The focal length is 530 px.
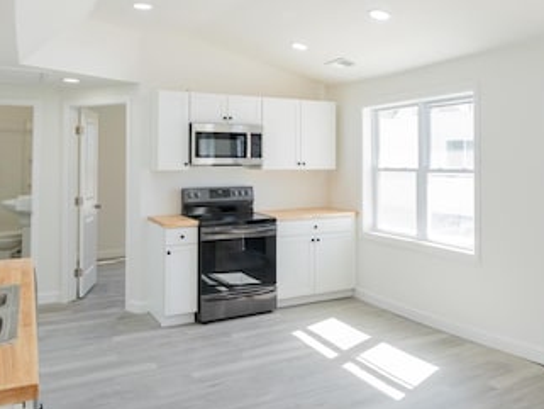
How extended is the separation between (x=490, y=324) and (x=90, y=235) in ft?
13.8

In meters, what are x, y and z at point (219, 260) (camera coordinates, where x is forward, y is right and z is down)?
(5.01, -0.46, 0.49)

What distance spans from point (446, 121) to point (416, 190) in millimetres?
756

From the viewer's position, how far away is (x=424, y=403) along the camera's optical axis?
10.6ft

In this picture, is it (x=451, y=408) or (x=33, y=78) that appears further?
(x=33, y=78)

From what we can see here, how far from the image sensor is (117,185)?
26.0 feet

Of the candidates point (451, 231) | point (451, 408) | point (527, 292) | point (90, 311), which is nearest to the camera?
point (451, 408)

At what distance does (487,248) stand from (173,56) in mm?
3405

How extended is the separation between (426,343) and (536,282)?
1.00 metres

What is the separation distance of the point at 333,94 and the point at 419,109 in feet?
4.36

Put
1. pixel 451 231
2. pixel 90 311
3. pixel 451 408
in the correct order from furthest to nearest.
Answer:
pixel 90 311 > pixel 451 231 > pixel 451 408

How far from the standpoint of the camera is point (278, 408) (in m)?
3.28

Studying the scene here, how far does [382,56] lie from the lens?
4487 mm

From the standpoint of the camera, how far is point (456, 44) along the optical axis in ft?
12.7

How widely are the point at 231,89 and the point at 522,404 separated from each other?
3875mm

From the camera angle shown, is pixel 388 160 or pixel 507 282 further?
pixel 388 160

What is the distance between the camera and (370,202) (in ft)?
18.1

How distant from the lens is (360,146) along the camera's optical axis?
216 inches

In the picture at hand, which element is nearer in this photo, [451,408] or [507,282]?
[451,408]

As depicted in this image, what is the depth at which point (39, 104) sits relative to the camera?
5.54 m

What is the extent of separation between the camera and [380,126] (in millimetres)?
5413

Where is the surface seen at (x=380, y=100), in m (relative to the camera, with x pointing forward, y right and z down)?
(5.12, 1.08, -1.03)

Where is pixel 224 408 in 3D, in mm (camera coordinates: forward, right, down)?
(3310, -257, 1165)
